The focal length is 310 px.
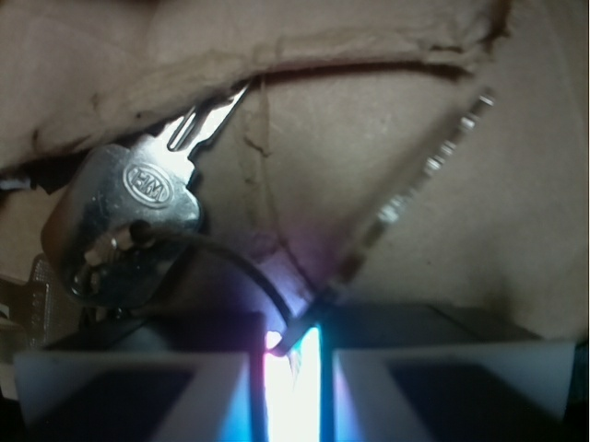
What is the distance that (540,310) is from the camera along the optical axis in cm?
5.5

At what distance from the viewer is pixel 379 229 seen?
2.16 inches

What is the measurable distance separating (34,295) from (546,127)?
0.346ft

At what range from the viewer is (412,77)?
0.050 meters

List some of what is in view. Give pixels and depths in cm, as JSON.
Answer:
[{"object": "silver keys", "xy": [139, 207], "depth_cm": 5.8}, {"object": "thin key", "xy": [415, 184], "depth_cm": 5.3}]

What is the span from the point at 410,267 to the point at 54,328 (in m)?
0.074

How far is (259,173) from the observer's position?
5.5cm

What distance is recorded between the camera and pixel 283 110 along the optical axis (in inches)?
2.06

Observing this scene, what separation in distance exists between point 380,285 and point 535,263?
0.030 meters

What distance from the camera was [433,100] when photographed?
0.050 metres

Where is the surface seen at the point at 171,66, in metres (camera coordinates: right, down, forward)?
(-0.018, -0.026, 0.049)

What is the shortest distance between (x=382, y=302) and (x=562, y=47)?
2.23 inches

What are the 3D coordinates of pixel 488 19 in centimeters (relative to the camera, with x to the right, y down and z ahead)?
(3.3, -3.3, 4.5)

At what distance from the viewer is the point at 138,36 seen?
0.050m

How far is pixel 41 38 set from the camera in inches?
1.97
